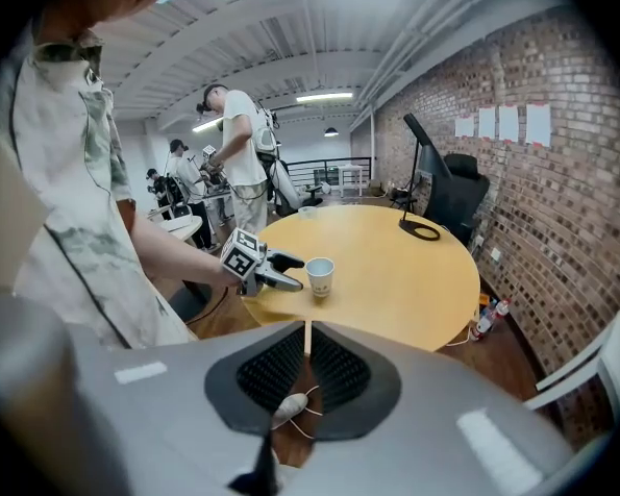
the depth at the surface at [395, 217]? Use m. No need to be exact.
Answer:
0.81 m.
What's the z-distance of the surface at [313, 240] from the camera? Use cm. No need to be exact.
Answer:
68 cm.
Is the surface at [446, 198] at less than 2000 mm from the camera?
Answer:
Yes.
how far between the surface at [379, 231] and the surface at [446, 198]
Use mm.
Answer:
958 mm.
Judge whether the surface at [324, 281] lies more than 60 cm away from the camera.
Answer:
No.
